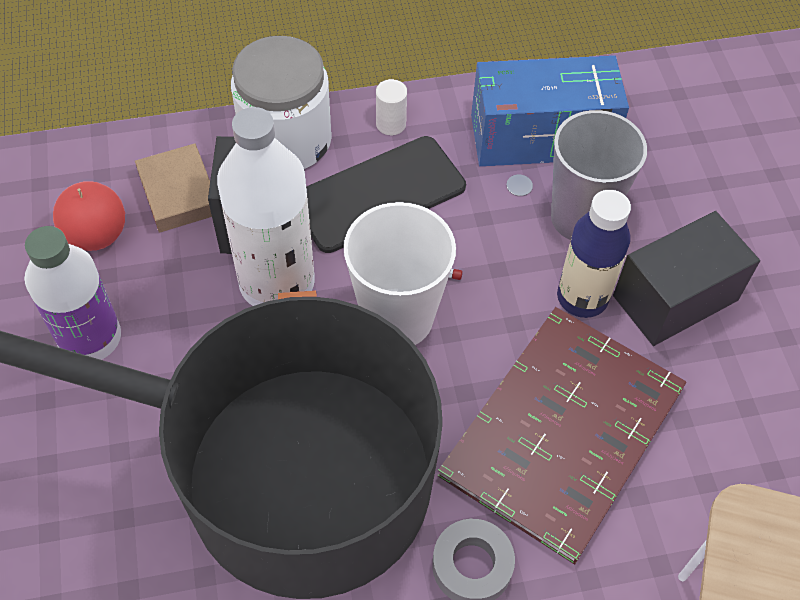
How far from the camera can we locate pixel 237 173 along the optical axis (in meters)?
0.792

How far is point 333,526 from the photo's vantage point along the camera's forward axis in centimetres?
82.5

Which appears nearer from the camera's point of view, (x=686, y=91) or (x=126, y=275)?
(x=126, y=275)

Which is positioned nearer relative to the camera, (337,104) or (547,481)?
(547,481)

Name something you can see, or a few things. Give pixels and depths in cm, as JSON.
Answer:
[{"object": "bottle", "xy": [70, 294], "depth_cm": 81.5}, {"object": "jar", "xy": [286, 92], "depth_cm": 92.9}]

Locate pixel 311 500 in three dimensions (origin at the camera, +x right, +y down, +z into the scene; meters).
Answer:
(-0.070, 0.158, 0.836)

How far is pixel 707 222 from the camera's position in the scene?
0.906 meters

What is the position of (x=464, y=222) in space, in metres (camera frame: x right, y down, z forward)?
(0.060, -0.072, 0.983)

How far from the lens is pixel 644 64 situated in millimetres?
1091

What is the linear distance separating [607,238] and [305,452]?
0.296 m

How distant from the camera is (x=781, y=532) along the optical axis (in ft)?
2.198

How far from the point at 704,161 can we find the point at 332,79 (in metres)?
1.285

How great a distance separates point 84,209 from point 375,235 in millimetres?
256

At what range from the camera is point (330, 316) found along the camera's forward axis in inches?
32.24

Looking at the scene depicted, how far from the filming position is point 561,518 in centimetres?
82.3

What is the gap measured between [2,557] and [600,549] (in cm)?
45.9

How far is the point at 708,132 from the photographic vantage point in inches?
41.13
